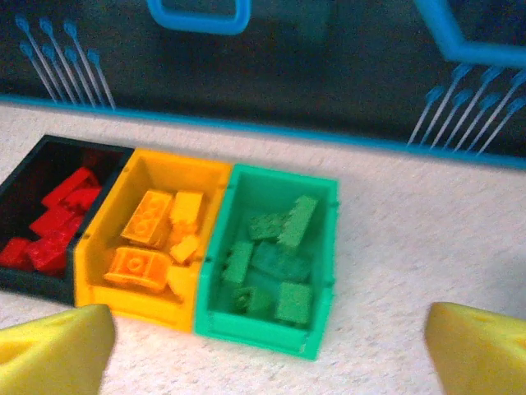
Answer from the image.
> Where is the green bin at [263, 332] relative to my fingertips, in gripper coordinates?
left 0.3 cm, then down 17.1 cm, then forward 14.7 cm
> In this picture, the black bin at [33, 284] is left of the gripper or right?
left
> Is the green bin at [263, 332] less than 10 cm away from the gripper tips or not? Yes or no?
no
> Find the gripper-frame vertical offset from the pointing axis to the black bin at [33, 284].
down 14.7 cm
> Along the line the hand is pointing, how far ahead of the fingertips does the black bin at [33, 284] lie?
approximately 18.4 cm
